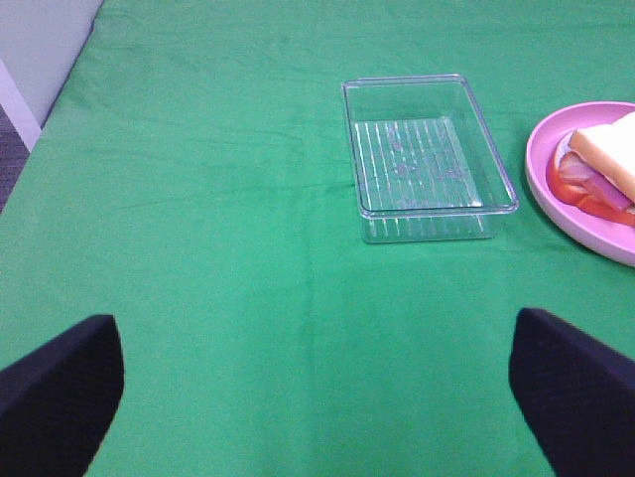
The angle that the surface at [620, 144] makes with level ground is 8 deg.
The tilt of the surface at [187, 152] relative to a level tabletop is 0 deg.
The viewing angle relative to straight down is 37 deg.
